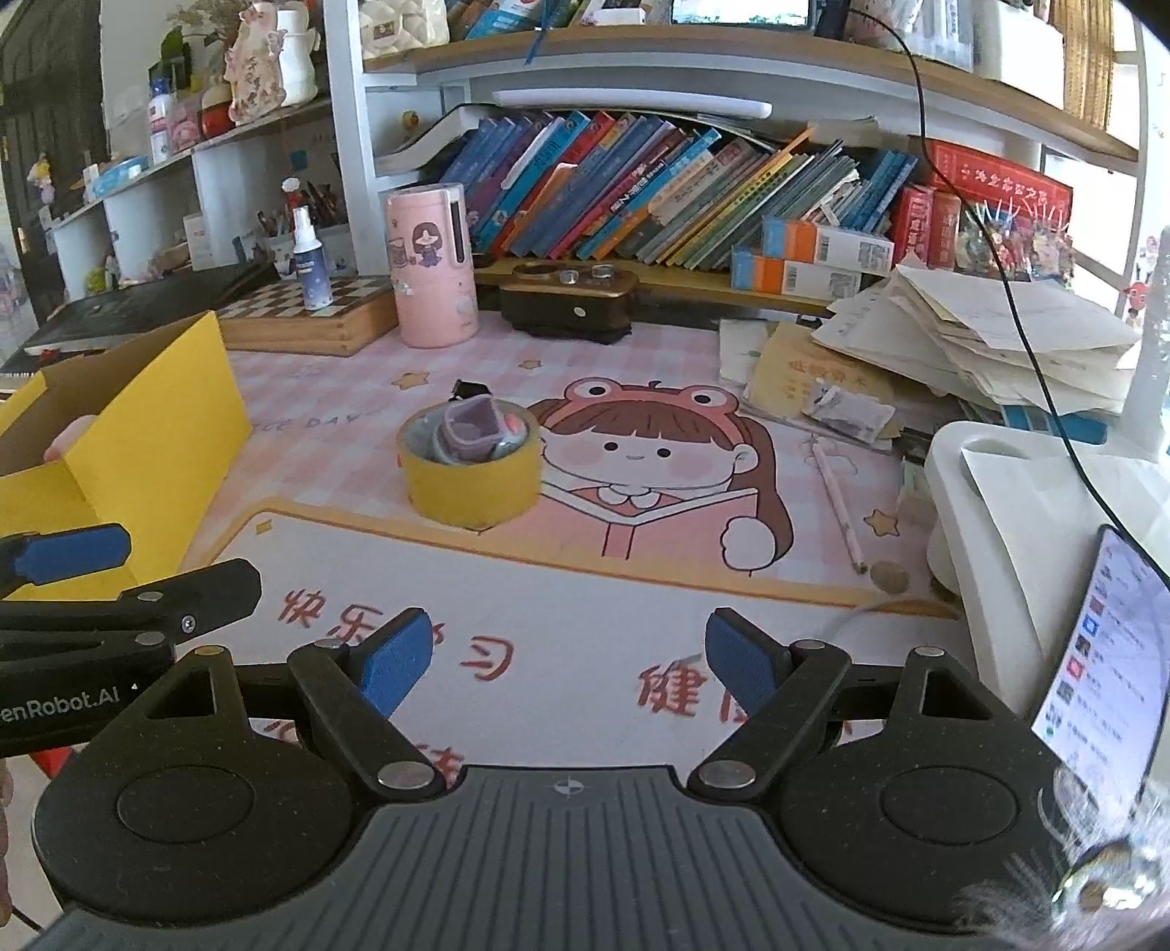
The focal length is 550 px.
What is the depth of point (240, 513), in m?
0.33
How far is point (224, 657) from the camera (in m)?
0.08
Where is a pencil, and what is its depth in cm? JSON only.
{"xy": [818, 453], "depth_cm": 35.2}
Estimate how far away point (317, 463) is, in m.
0.38
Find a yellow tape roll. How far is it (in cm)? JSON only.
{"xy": [477, 497], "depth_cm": 30.5}
